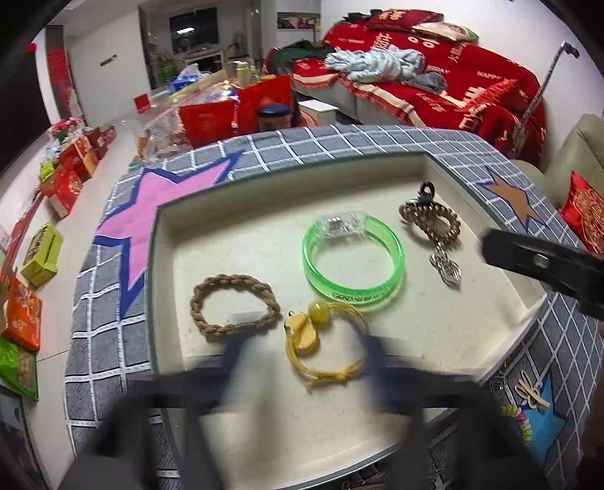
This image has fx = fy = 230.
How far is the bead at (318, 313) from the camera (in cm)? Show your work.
Physical span ≈ 1.5 cm
Endpoints: (316, 301), (321, 324)
Apparent span = √((321 − 316)² + (324 − 301)²) = 24 px
Distance = focal length × physical span ÷ apparent span = 230 × 1.5 ÷ 24 = 14.4 cm
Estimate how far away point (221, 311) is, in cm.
15.0
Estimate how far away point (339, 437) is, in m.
0.103
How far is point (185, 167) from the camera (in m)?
0.263
